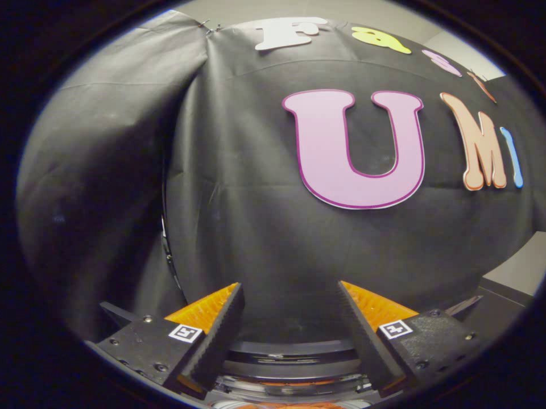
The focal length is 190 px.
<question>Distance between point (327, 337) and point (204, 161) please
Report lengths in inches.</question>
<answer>21.4 in.</answer>
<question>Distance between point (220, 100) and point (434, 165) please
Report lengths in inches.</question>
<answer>19.3 in.</answer>
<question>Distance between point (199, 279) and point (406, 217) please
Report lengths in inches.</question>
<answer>16.2 in.</answer>
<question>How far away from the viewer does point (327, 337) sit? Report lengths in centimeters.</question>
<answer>33.7 cm.</answer>
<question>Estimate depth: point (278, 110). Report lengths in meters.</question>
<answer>0.343 m.</answer>
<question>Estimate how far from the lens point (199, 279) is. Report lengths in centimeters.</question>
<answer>28.8 cm.</answer>
